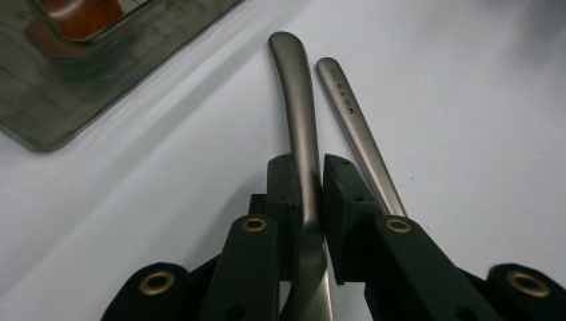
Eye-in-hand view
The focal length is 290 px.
Input: Work out how far the spot at (52, 207) is from the camera's viewpoint. (in centimeters) Format: JSON
Output: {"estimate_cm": 11.1}
Input: What's the camera depth reading for the spot at (268, 139)? (in centimeters) Format: JSON
Output: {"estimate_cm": 13.0}
Input: Give me the range from the camera to the spot at (180, 169). (in centimeters) Format: JSON
Output: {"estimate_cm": 12.1}
Input: Is the spot at (16, 79) at less than 4 cm from the camera? Format: JSON
Output: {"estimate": false}
Input: Report the depth value at the spot at (382, 22). (in centimeters) Format: JSON
Output: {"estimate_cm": 17.2}
Input: What distance is the spot at (268, 98) from the camera at? (in centimeters) Format: JSON
Output: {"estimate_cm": 14.1}
Input: What's the distance from my viewpoint to the spot at (96, 158)? (in centimeters) Format: JSON
Output: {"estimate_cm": 12.1}
Input: What is the true 3D distance from the spot at (268, 139) to the spot at (16, 79)? (in centimeters) Format: JSON
Output: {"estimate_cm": 9.0}
